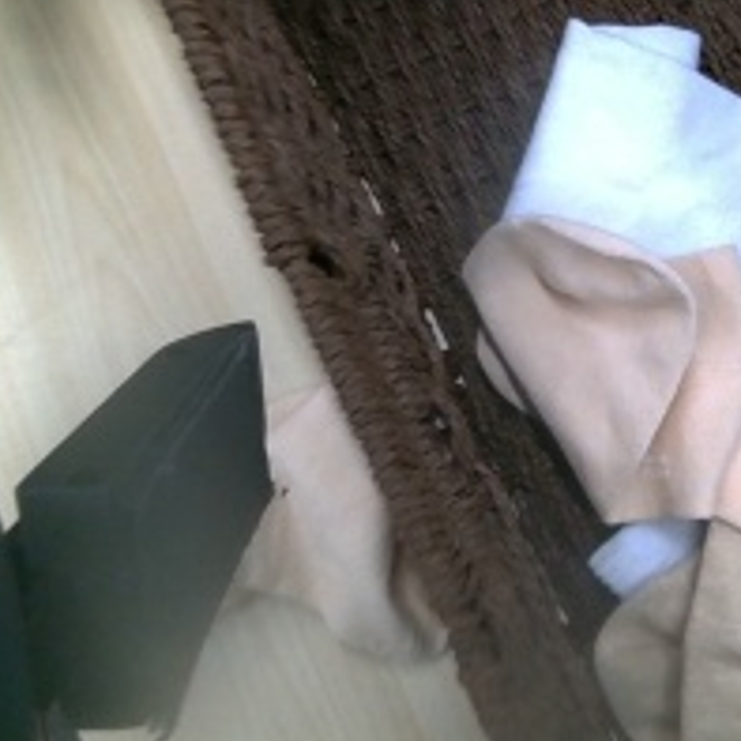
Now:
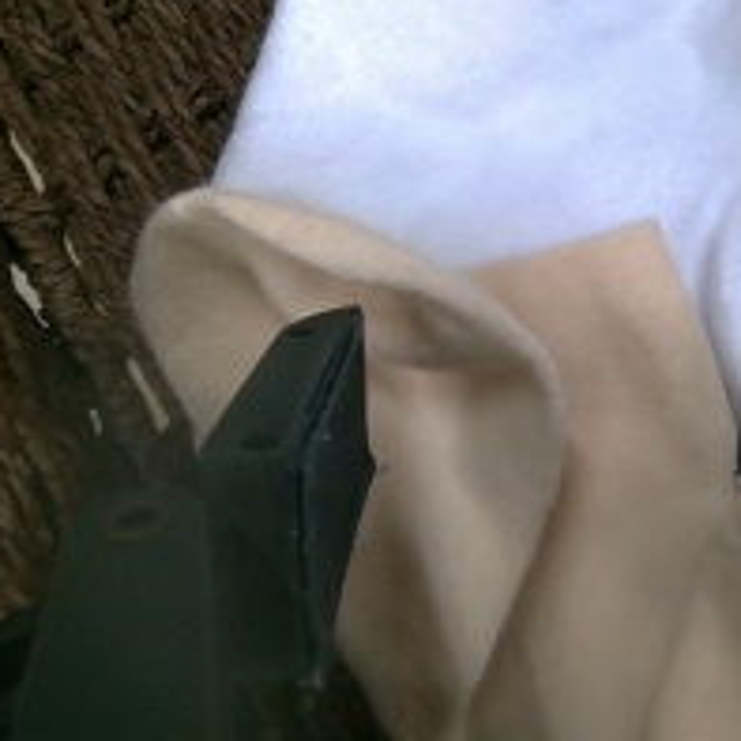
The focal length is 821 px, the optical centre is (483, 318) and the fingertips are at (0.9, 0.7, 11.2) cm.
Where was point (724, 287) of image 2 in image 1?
out of view
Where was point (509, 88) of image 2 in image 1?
[657, 179]
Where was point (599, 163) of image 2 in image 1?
[703, 219]
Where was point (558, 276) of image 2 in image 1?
[688, 268]
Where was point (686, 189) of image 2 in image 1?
out of view
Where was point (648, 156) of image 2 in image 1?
[728, 217]
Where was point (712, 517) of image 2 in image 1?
out of view
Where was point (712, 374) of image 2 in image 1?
out of view
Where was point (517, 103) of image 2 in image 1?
[660, 186]
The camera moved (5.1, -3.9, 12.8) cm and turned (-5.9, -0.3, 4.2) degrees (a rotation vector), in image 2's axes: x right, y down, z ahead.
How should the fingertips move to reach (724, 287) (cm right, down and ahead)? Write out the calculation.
Match in image 1: out of view, so can't triangulate
Estimated depth ≈ 13.0 cm
Right of the camera = (x − centre x) × depth ÷ focal length = (724 − 483) × 13.0 ÷ 821 = 3.8 cm
Down from the camera = (y − centre y) × depth ÷ focal length = (287 − 318) × 13.0 ÷ 821 = -0.5 cm
Offset = (right, down, depth) − fingertips = (3.8, -0.5, 13.0) − (0.9, 0.7, 11.2) = (2.9, -1.2, 1.8) cm
Between the fingers? no
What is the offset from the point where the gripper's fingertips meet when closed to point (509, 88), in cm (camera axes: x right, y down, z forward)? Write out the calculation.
Match in image 1: (657, 179)
Lens distortion: small
With the camera's turn undone = (657, 179) rotated by (5.9, 0.3, -4.2) degrees = (652, 77)
Parallax in x = 652 − 509 = 143 px
Pixels from centre = 652 − 483 = 169 px
Depth = (focal length × move right − pixels from centre × move ahead) ÷ parallax = (821 × 5.1 − 169 × 12.8) ÷ 143 = (4187.1 − 2163.2) ÷ 143 = 2023.9 ÷ 143 = 14.2 cm
Right of the camera = (x − centre x) × depth ÷ focal length = (509 − 483) × 14.2 ÷ 821 = 0.4 cm
Down from the camera = (y − centre y) × depth ÷ focal length = (88 − 318) × 14.2 ÷ 821 = -4.0 cm
Offset = (right, down, depth) − fingertips = (0.4, -4.0, 14.2) − (0.9, 0.7, 11.2) = (-0.5, -4.7, 3.0) cm
Between the fingers? no
